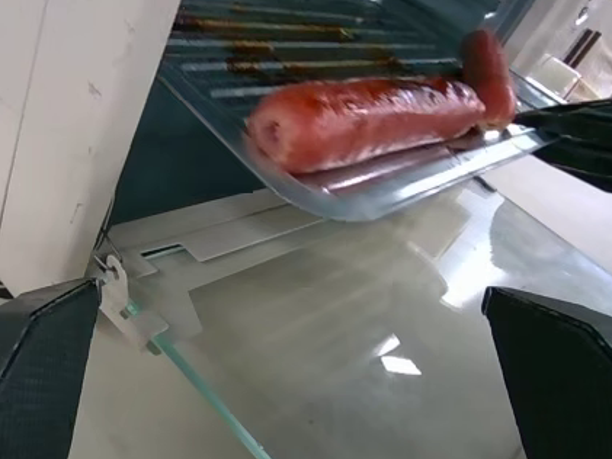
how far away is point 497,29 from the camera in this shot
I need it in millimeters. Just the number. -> 349
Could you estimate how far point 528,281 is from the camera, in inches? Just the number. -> 12.9
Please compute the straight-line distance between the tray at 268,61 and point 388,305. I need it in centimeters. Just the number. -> 12.1
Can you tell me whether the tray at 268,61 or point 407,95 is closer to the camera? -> point 407,95
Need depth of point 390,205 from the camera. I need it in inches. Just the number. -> 5.8
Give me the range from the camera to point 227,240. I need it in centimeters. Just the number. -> 17.7
